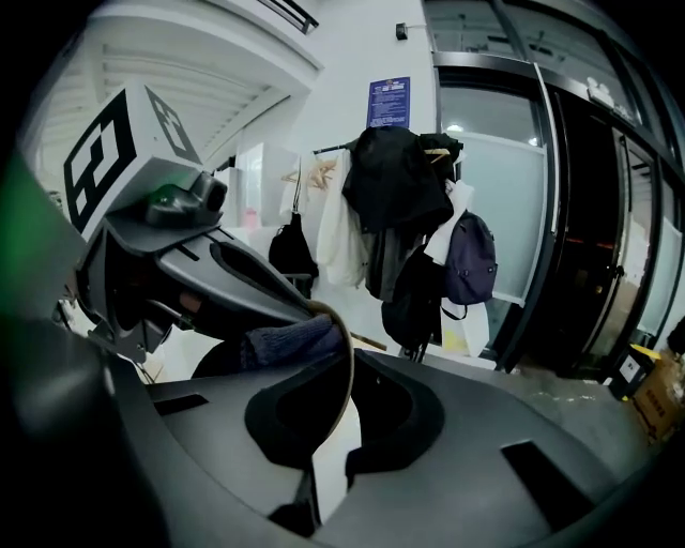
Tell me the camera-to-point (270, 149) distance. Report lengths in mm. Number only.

976

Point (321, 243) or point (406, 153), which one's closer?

point (406, 153)

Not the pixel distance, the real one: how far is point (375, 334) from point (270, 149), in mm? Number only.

1685

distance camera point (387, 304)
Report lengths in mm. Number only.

773

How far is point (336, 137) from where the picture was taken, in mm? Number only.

983

